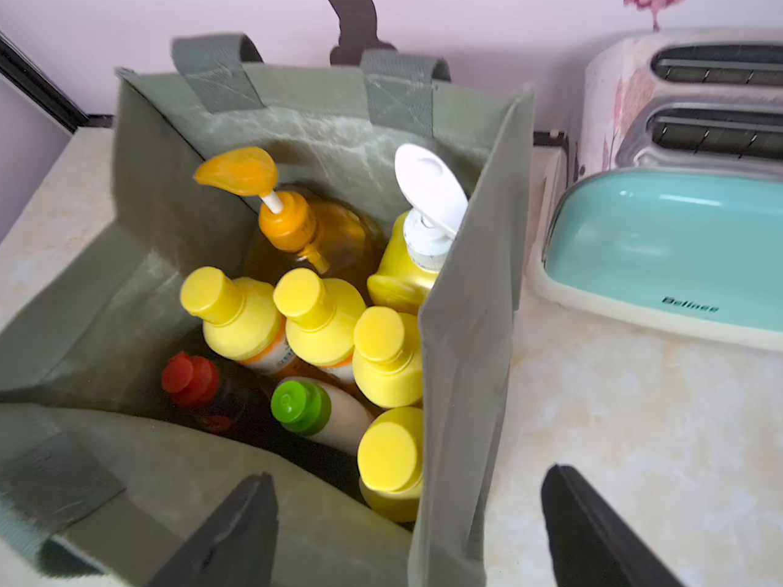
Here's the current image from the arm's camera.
Panning a tight window horizontally from the red cap near (189, 373) toward the big yellow bottle near (390, 365): is that a pan to the right or left?
=> Right.
To move the red cap near (189, 373) toward the frame edge it is already nearest, should the wrist yaw left or right?
=> Right.
